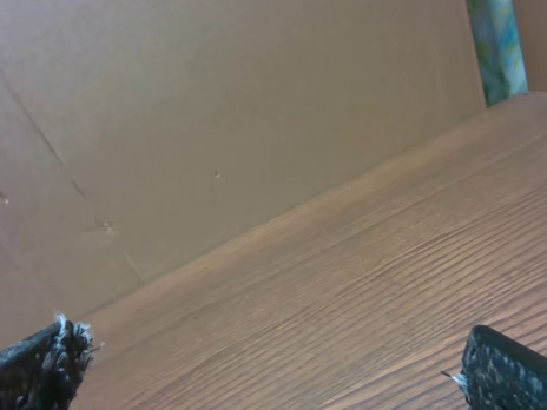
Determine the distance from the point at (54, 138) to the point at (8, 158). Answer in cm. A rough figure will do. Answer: around 7 centimetres
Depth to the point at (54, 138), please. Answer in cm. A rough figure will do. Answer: around 56 centimetres
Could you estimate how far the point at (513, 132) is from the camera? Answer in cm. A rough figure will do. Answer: around 54 centimetres
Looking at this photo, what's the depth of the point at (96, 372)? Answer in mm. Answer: around 471 millimetres
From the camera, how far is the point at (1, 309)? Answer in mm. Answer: around 616 millimetres
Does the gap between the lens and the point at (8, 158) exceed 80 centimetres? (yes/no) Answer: no
